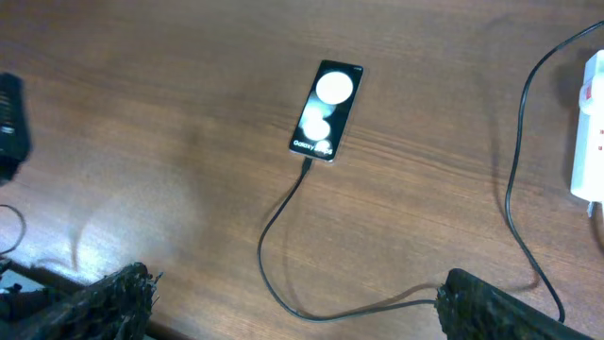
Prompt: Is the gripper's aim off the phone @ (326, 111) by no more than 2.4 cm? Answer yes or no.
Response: no

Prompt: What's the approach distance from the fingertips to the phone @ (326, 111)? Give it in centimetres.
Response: 39.3 cm

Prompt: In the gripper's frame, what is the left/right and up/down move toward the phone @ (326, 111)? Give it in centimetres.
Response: right 3.8 cm / down 4.4 cm

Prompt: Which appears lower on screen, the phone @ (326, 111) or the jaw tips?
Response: the jaw tips

